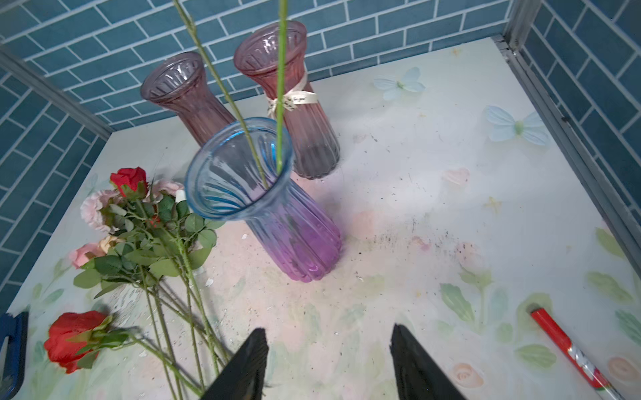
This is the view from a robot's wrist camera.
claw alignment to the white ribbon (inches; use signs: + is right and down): -1.3, -3.1
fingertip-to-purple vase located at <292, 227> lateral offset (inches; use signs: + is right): -1.4
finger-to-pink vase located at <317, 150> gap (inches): 13.0
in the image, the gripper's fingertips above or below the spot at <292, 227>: below
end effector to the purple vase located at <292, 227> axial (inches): 6.2
